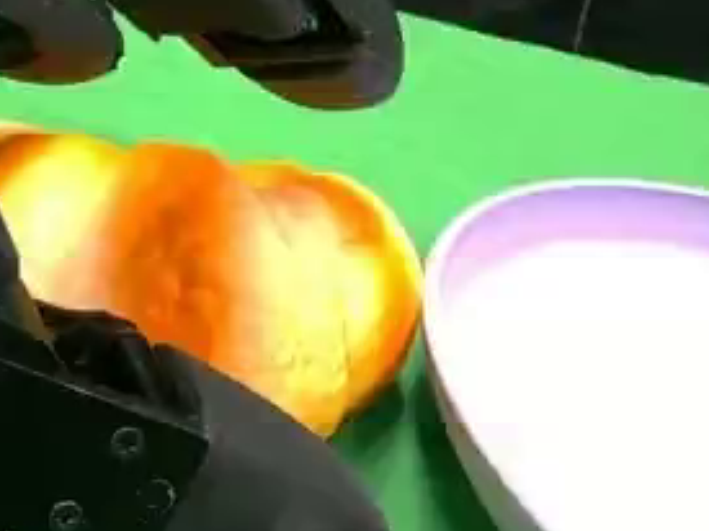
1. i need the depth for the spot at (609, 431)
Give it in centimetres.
22.4
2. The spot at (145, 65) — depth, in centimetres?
35.1
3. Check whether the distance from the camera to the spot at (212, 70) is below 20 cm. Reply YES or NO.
NO
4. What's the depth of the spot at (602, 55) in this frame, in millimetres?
865
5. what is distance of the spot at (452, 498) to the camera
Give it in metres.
0.195
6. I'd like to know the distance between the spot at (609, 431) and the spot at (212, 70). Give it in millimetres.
202
